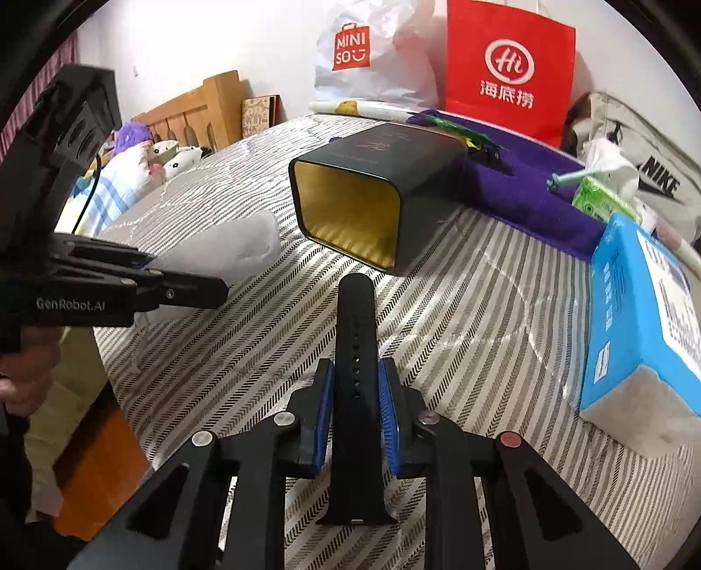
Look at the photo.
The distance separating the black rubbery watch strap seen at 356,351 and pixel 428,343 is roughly 3.8 centimeters.
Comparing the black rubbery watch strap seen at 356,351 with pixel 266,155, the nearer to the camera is the black rubbery watch strap seen at 356,351.
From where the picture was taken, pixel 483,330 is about 13.8 centimeters away.
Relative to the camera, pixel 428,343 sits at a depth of 13.5 centimeters.
